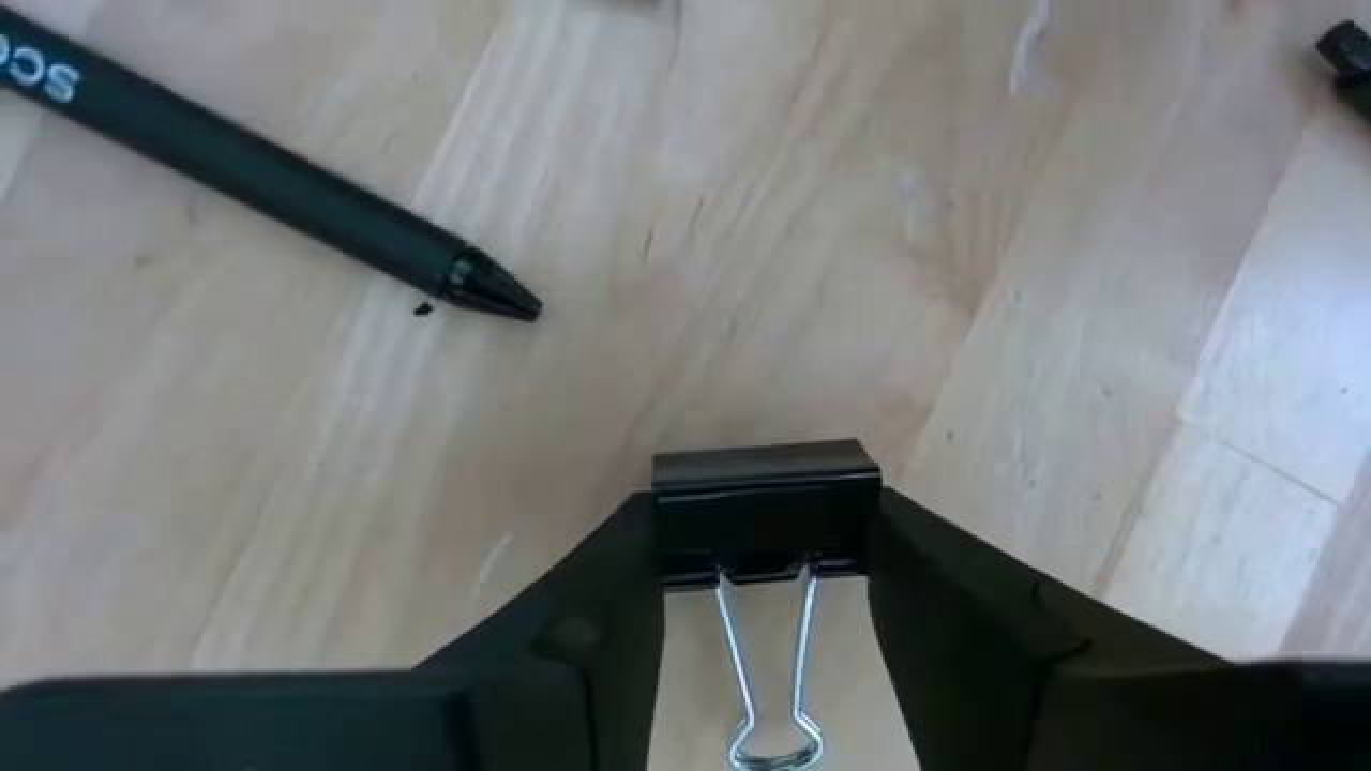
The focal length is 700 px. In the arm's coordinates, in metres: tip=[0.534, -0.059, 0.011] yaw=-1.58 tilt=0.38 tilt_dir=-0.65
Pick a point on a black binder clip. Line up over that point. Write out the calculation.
Black binder clip: at (765, 510)
Spot straight below the gripper: (755, 513)
Error right in the image ≈ -0.001 m
Error up in the image ≈ 0.002 m
Image right, in the arm's axes = (cos(yaw), sin(yaw)) = (cos(-1.58), sin(-1.58)) = (-0.009, -1.000)
Image up, in the arm's axes = (-sin(yaw), cos(yaw)) = (1.000, -0.009)
Move = error right × image right + error up × image up = -0.001 × (-0.009, -1.000) + 0.002 × (1.000, -0.009) = (0.002, 0.001) m
New position = tip + move = (0.534, -0.059) + (0.002, 0.001) = (0.536, -0.058) m
Length of the move = √(0.002² + 0.001²) = 0.002 m
Lined up to begin with (within 0.02 m)? 0.002 < 0.02, so yes
